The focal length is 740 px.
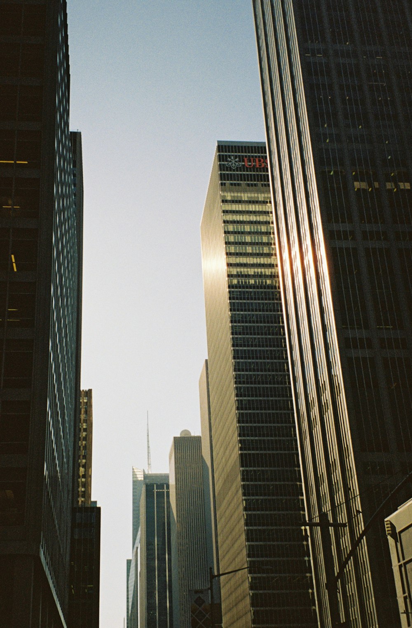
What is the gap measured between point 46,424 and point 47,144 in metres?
28.4

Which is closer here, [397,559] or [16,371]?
[397,559]

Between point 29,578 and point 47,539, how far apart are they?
15.6 metres

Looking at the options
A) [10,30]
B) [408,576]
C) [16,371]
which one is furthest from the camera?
[10,30]

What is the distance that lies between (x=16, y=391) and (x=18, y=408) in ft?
5.20

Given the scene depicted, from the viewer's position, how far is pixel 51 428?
251 feet

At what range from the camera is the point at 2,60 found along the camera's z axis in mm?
77125

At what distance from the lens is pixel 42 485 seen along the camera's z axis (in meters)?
63.7

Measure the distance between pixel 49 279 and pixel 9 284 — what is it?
3758mm

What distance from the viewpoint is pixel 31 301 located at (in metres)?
69.2

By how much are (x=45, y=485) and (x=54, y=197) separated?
2840 cm

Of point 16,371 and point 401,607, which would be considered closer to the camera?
point 401,607

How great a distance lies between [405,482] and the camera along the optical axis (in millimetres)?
20484

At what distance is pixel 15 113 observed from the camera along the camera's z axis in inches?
2985

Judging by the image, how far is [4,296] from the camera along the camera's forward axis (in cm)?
6888

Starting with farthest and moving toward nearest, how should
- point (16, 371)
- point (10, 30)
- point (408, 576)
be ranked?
point (10, 30)
point (16, 371)
point (408, 576)

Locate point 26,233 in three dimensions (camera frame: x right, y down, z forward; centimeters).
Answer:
(-1748, -779, 7175)

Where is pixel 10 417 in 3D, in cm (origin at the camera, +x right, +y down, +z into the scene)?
(-1713, 906, 6456)

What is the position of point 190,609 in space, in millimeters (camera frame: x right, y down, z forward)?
(-596, 11406, 28484)

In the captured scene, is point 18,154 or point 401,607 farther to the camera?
point 18,154

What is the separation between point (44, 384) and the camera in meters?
66.4

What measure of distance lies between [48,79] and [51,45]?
4034 millimetres

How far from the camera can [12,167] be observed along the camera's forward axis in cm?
7375
